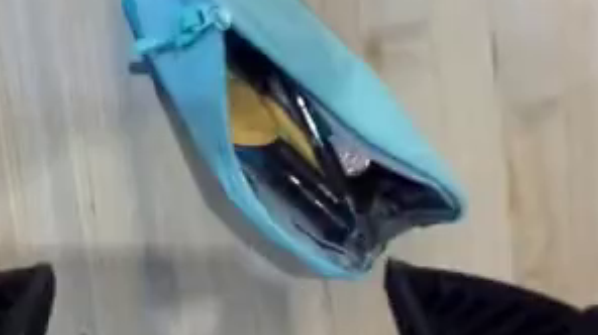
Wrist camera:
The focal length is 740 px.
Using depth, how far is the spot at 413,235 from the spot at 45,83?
0.253 metres
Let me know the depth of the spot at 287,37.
0.391 metres
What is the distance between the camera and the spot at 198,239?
0.456 metres
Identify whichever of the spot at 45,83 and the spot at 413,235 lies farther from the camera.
the spot at 413,235
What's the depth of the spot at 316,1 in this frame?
0.478 metres
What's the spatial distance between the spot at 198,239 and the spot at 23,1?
0.177 metres
